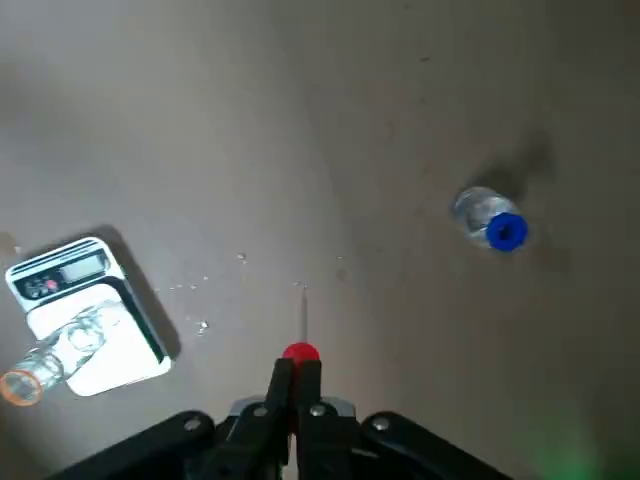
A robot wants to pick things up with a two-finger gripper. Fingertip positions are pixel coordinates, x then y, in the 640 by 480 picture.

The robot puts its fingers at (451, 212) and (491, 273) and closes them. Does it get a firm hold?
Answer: No

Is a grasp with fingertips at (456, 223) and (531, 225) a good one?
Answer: Yes

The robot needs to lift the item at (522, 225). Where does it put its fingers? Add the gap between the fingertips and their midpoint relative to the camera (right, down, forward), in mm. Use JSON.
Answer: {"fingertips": [[485, 261], [510, 187]], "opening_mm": 78, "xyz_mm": [175, -16, 384]}

